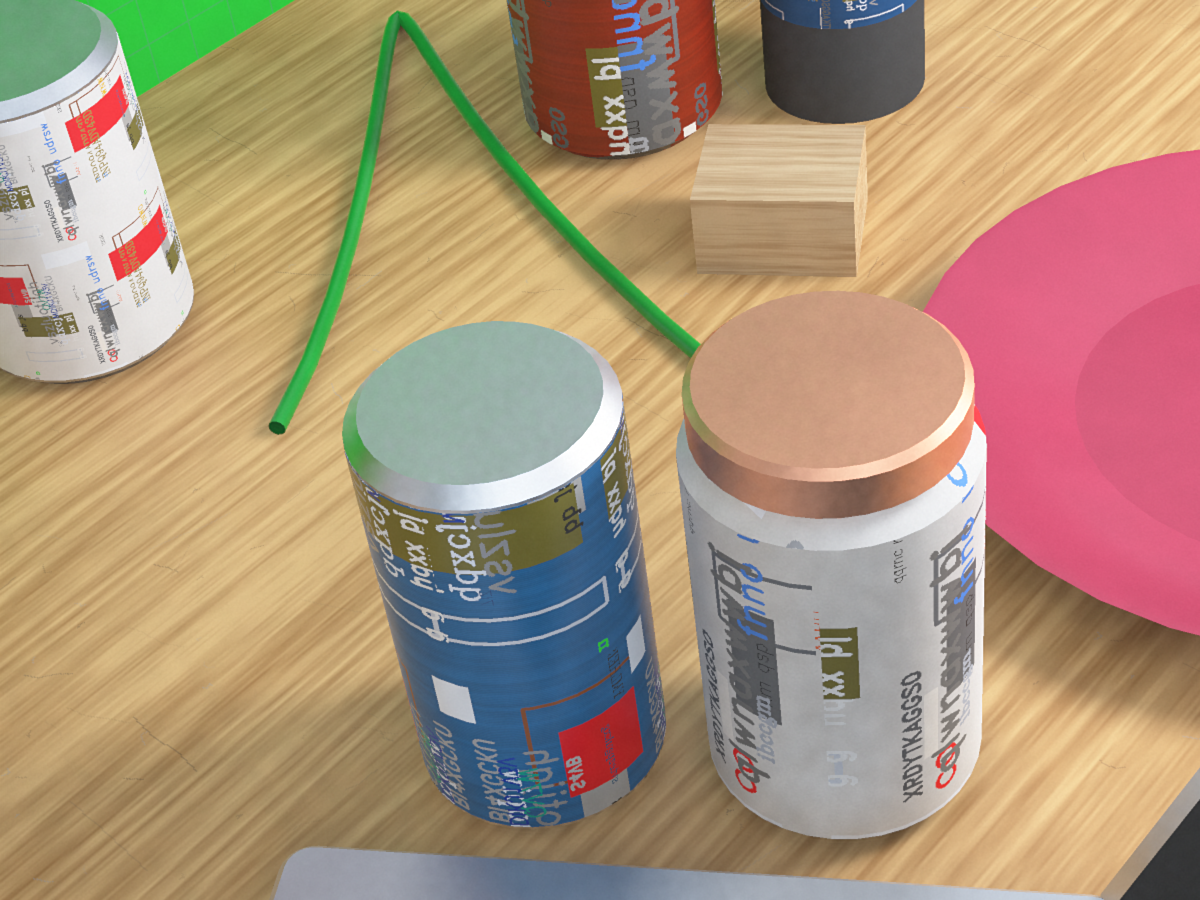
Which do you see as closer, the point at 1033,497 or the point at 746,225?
the point at 1033,497

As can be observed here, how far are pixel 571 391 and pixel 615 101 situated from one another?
0.284 metres

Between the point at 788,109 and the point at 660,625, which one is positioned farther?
the point at 788,109

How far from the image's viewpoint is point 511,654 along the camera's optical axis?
0.497 meters

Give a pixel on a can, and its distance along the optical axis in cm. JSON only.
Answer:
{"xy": [511, 568], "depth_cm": 47.9}

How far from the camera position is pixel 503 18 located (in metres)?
0.856

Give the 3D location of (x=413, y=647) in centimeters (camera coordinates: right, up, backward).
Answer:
(-4.5, -4.8, -51.0)

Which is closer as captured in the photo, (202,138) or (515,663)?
(515,663)

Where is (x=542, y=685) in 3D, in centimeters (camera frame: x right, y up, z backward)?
(-1.4, -5.7, -50.6)

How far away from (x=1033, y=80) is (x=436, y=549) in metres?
0.395

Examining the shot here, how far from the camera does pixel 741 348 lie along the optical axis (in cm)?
48.2

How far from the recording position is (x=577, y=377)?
0.490 meters

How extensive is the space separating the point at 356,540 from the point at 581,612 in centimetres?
15.6

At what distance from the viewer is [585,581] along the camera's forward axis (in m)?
0.491

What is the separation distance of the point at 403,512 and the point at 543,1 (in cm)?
30.7

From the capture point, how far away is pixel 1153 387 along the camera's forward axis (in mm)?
641

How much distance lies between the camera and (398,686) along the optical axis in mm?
589

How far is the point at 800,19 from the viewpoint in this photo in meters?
0.749
